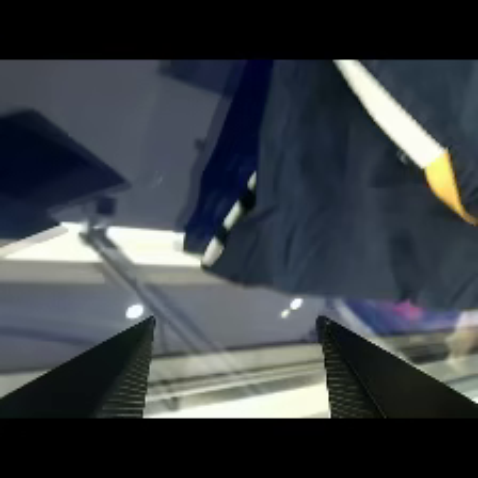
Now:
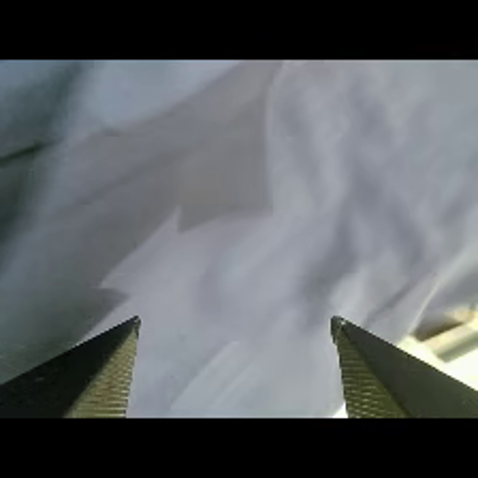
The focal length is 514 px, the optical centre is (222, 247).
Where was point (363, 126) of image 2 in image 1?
out of view
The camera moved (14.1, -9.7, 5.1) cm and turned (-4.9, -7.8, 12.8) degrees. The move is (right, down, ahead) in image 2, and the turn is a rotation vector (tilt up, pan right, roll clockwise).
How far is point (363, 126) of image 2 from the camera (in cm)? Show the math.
Same point in image 1: out of view, so can't triangulate
Estimated depth ≈ 25.3 cm
